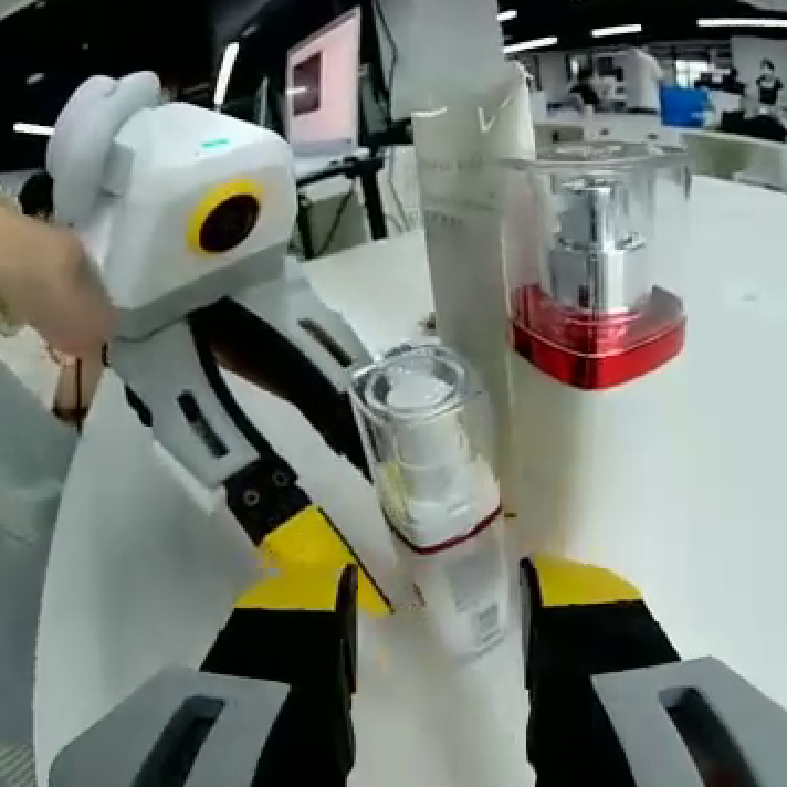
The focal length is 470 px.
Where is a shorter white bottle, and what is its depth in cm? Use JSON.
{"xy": [418, 401], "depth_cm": 10.3}
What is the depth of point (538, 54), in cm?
466.8
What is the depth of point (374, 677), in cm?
15.1
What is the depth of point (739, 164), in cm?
213.8
